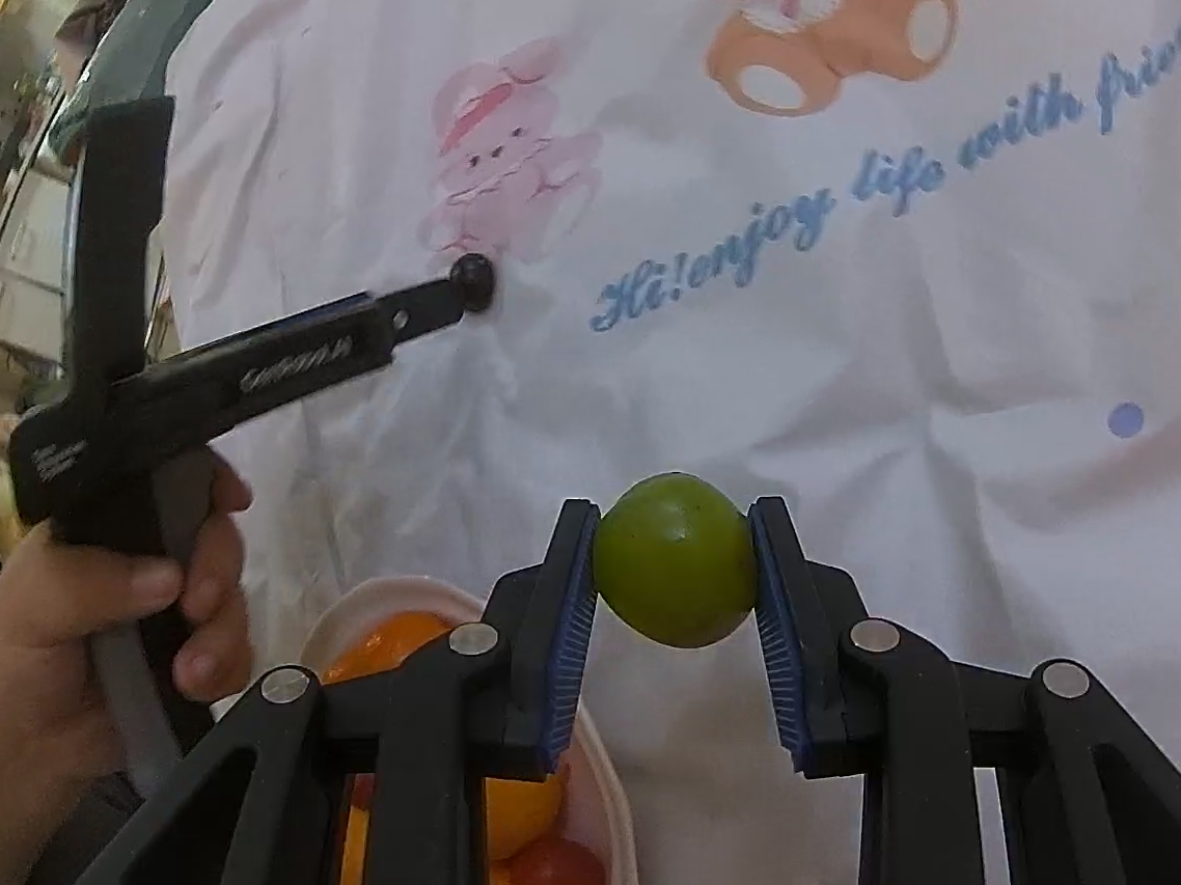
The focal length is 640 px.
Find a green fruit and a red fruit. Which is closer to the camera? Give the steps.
Green fruit: at (674, 548), depth ≈ 10.8 cm
Red fruit: at (552, 876), depth ≈ 15.5 cm
Compare the depths: 10.8 < 15.5
Answer: green fruit
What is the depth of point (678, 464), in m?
0.203
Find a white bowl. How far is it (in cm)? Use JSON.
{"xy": [379, 600], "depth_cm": 23.2}
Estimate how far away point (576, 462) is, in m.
0.227
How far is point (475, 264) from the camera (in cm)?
27.8
